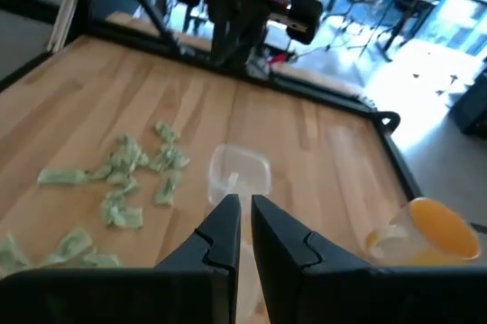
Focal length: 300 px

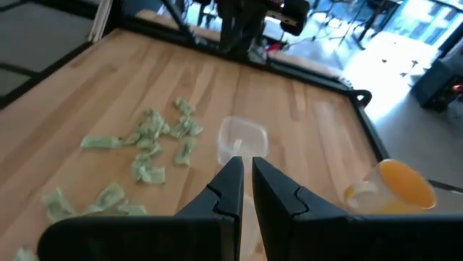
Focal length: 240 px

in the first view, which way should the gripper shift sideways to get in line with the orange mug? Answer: right
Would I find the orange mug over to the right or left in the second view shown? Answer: right
